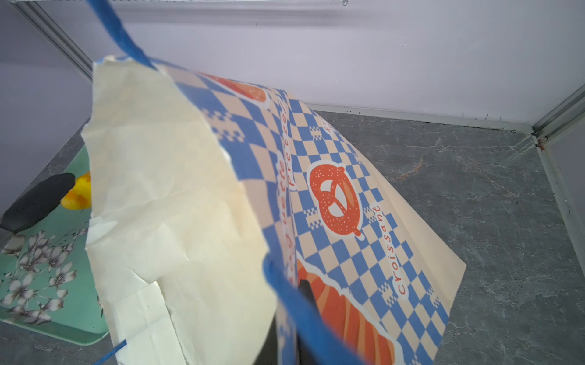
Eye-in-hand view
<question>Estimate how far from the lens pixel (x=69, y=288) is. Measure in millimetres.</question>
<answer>366 millimetres.</answer>
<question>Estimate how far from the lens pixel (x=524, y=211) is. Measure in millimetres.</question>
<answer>359 millimetres.</answer>
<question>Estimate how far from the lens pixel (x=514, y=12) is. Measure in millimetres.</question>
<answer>319 millimetres.</answer>
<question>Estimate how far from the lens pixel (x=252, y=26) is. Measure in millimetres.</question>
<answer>423 millimetres.</answer>
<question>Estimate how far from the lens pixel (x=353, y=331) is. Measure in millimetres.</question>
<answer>103 millimetres.</answer>
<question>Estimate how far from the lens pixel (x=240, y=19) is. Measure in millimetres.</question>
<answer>417 millimetres.</answer>
